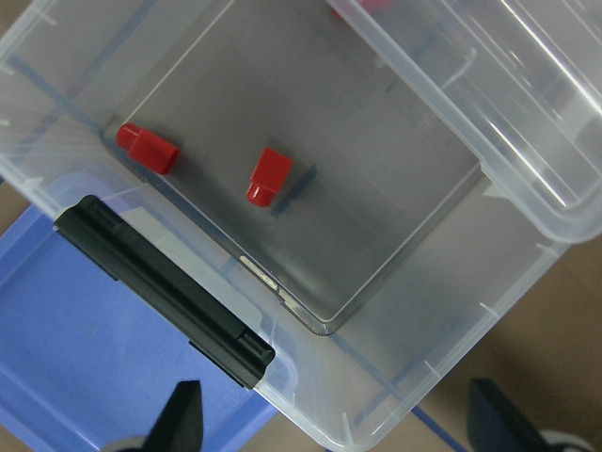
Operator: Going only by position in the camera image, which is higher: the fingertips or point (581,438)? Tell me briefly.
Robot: In the camera image, the fingertips appear higher than point (581,438).
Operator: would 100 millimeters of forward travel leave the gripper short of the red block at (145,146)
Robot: yes
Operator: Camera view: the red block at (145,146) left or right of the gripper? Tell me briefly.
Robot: left
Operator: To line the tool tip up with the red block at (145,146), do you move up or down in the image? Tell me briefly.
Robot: Up, in its own frame.
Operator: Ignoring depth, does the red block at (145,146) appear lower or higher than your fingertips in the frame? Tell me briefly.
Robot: The red block at (145,146) is higher in the frame.
